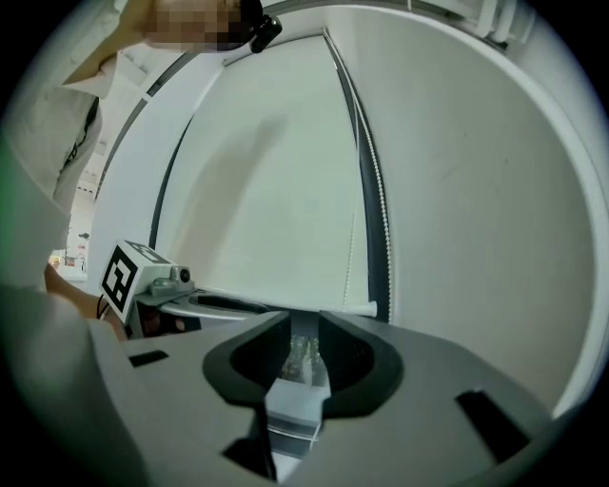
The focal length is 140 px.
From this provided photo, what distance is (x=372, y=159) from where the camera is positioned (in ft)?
0.794

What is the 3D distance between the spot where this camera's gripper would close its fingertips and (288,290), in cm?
14.6

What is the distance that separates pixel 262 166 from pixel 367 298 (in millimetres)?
354

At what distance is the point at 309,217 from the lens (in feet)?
0.871

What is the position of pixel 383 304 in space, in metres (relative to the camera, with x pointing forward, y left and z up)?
(0.195, -0.121, -0.101)

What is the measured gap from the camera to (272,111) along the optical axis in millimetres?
348

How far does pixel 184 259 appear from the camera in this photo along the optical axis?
370 millimetres

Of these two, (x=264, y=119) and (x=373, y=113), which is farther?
(x=264, y=119)

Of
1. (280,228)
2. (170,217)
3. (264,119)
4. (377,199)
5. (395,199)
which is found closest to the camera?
(395,199)

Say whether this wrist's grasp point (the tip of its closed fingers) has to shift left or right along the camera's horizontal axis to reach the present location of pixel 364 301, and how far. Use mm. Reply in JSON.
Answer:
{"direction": "right", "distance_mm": 100}

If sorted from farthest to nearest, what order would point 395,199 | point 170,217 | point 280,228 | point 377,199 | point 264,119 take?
point 170,217 → point 264,119 → point 280,228 → point 377,199 → point 395,199

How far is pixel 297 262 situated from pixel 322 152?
0.768ft

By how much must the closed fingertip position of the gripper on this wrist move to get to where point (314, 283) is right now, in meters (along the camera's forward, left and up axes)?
(0.130, -0.024, -0.022)

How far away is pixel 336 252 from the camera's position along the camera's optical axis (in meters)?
0.239

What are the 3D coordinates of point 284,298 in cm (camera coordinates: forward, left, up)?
(24.6, 3.5, -10.5)

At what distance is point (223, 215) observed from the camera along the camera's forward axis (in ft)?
1.108

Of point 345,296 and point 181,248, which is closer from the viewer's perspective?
point 345,296

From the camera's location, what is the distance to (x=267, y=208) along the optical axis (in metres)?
0.296

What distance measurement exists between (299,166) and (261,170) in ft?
0.320

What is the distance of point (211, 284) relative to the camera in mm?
309

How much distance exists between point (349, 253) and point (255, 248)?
0.608 ft

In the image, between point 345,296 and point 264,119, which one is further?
point 264,119

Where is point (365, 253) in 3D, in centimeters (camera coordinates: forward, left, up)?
(22.2, -10.0, -2.2)

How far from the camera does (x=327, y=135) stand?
28.4cm

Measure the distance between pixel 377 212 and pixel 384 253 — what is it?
2.72 inches

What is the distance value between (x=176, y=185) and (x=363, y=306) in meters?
0.739

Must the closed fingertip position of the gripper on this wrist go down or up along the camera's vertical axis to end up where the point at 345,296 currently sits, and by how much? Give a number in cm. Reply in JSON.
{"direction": "down", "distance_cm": 3.5}
